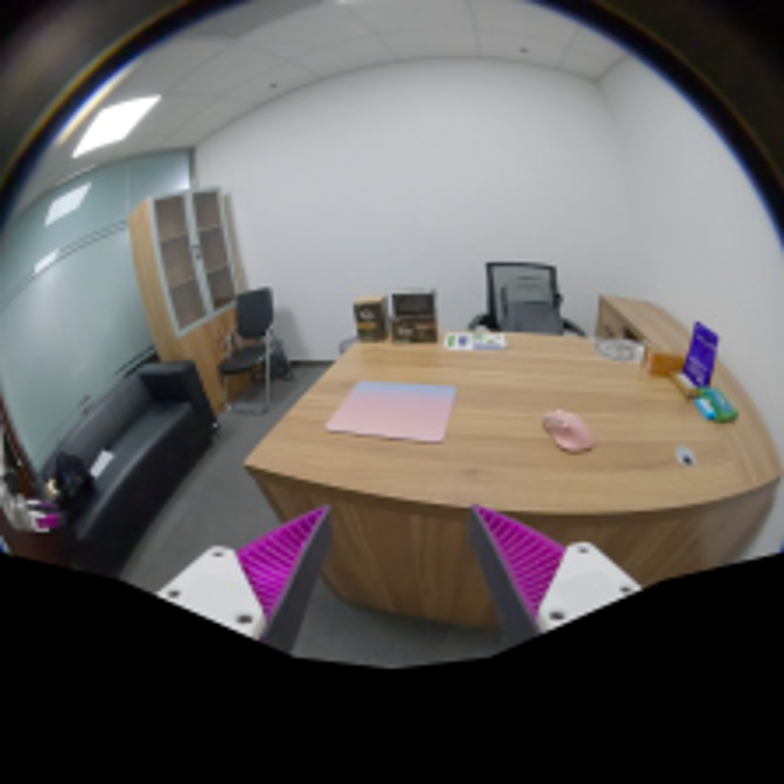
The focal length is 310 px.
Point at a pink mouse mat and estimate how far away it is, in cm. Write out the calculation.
Location: (393, 414)
Endpoints: (342, 408), (450, 415)
Size in pixels = √((450 − 342)² + (415 − 408)²) = 108 px
Actual size ≈ 25.2 cm
Depth = focal length × actual size / size in pixels = 310 × 25.2 / 108 = 72.3 cm
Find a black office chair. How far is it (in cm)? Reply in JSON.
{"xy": [523, 299], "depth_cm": 146.0}
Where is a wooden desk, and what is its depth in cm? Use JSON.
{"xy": [456, 460], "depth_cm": 53.3}
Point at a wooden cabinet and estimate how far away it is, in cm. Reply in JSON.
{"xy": [194, 264], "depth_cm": 182.4}
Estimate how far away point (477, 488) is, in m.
0.47
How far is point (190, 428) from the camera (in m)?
1.60
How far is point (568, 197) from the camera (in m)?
1.45
